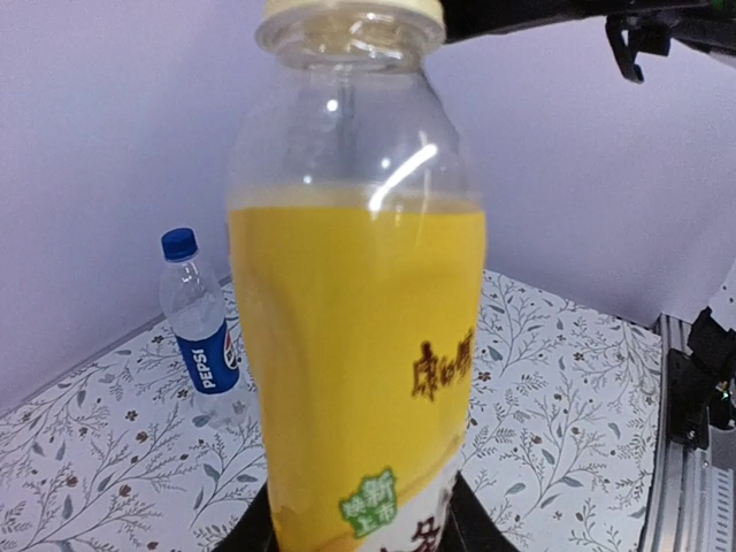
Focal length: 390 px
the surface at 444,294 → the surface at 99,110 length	21.7in
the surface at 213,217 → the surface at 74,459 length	17.3in
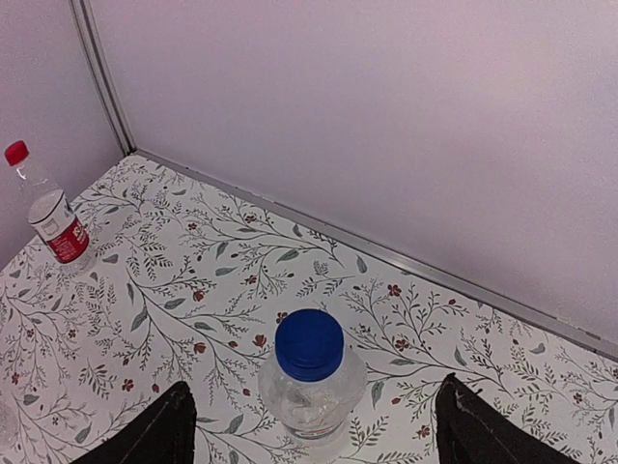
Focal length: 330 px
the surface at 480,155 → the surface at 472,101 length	2.3in
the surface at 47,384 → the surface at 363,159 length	20.3in
